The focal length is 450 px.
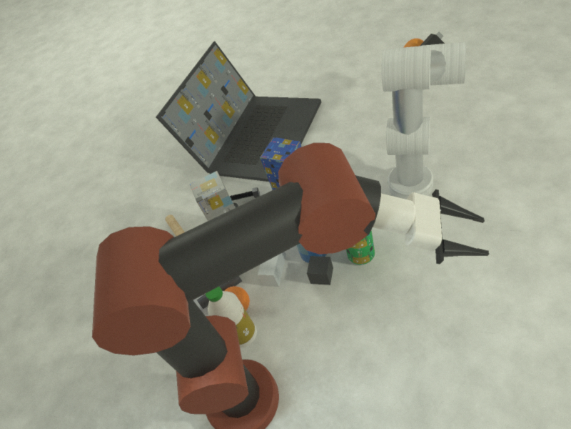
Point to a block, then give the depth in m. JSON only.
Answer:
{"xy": [320, 270], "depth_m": 0.990}

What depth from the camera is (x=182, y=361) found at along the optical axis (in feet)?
2.100

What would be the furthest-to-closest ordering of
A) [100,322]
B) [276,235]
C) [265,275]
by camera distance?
1. [265,275]
2. [276,235]
3. [100,322]

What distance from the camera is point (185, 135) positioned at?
1.283 m

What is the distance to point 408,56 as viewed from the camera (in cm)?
86.6

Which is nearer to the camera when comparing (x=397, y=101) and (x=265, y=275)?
(x=397, y=101)

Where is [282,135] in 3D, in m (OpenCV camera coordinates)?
(-0.010, -0.238, 1.365)

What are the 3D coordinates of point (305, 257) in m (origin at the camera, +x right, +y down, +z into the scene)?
(0.047, 0.098, 1.042)

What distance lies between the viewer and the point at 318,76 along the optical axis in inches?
60.48

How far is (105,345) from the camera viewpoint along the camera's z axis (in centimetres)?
53.3

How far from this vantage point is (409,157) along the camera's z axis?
1.021 metres

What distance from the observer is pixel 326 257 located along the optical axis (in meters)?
1.007

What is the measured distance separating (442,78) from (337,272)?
0.472 metres

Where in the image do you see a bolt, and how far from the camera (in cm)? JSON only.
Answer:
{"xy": [246, 194], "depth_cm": 123.5}

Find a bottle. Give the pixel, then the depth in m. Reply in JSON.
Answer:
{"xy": [234, 312], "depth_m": 0.876}

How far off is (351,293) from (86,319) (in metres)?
0.653

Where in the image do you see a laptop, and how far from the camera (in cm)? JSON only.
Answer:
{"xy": [231, 118], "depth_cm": 143.0}

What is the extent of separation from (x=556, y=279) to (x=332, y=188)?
596 mm

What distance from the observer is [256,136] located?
4.553 ft

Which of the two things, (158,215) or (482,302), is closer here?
(482,302)

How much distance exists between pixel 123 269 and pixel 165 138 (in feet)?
3.494
